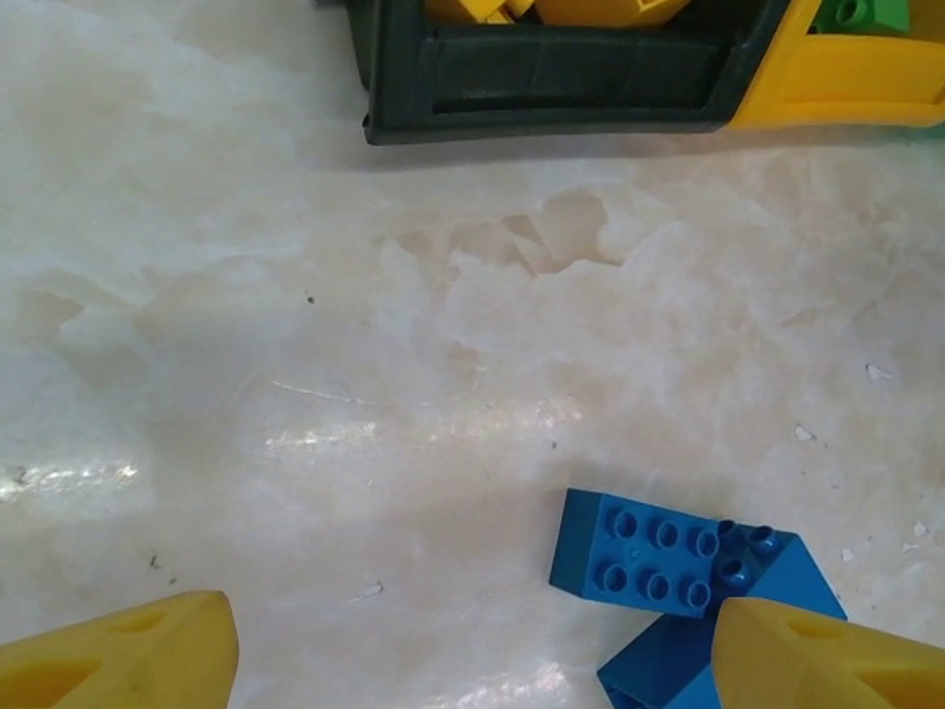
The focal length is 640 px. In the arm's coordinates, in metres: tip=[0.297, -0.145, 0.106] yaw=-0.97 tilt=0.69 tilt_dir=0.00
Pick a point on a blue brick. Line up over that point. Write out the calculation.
Blue brick: pixel (627, 552)
Going straight down, the gripper lands at: (331, 546)
Gap right in the picture ~ 0.085 m
Gap up in the picture ~ -0.004 m
Picture right, in the arm's axes = (cos(yaw), sin(yaw)) = (cos(-0.97), sin(-0.97)) = (0.565, -0.825)
Picture up, in the arm's axes = (-sin(yaw), cos(yaw)) = (0.825, 0.565)
Move = gap right * picture right + gap up * picture up = 0.085 * (0.565, -0.825) + (-0.004) * (0.825, 0.565) = (0.045, -0.072) m
Target = tip + move = (0.297, -0.145) + (0.045, -0.072) = (0.342, -0.217) m
Length of the move = sqrt(0.045**2 + (-0.072)**2) = 0.085 m
Lined up before the move (within 0.02 m)? 0.085 >= 0.02, so no
